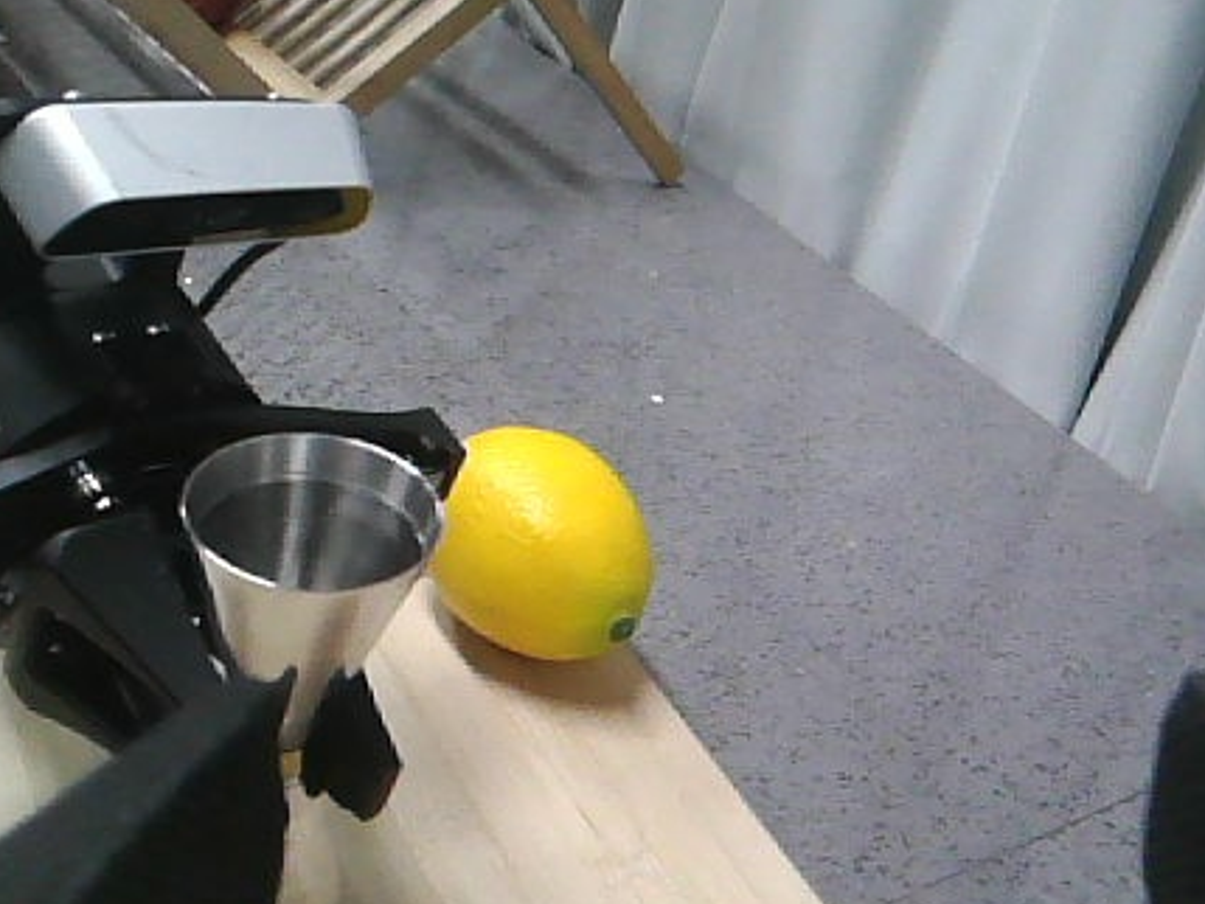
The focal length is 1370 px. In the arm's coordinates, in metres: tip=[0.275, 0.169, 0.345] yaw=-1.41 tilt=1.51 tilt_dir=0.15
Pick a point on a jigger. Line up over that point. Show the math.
Jigger: at (313, 526)
Spot straight below the gripper: below the picture
Gap right in the picture ≈ -0.067 m
Gap up in the picture ≈ 0.141 m
Picture right, in the arm's axes = (cos(yaw), sin(yaw)) = (cos(-1.41), sin(-1.41)) = (0.160, -0.987)
Picture up, in the arm's axes = (-sin(yaw), cos(yaw)) = (0.987, 0.160)
Move = gap right · picture right + gap up · picture up = -0.067 · (0.160, -0.987) + 0.141 · (0.987, 0.160) = (0.128, 0.089) m
Goal = tip + move = (0.275, 0.169) + (0.128, 0.089) = (0.403, 0.258) m
Distance to move = √(0.128² + 0.089²) = 0.156 m
Lined up already (within 0.02 m)? 0.156 ≥ 0.02, so no
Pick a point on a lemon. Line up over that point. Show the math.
Lemon: at (543, 560)
Spot straight below the gripper: below the picture
Gap right in the picture ≈ -0.024 m
Gap up in the picture ≈ 0.253 m
Picture right, in the arm's axes = (cos(yaw), sin(yaw)) = (cos(-1.41), sin(-1.41)) = (0.160, -0.987)
Picture up, in the arm's axes = (-sin(yaw), cos(yaw)) = (0.987, 0.160)
Move = gap right · picture right + gap up · picture up = -0.024 · (0.160, -0.987) + 0.253 · (0.987, 0.160) = (0.246, 0.064) m
Goal = tip + move = (0.275, 0.169) + (0.246, 0.064) = (0.521, 0.233) m
Distance to move = √(0.246² + 0.064²) = 0.254 m
Lined up already (within 0.02 m)? 0.254 ≥ 0.02, so no
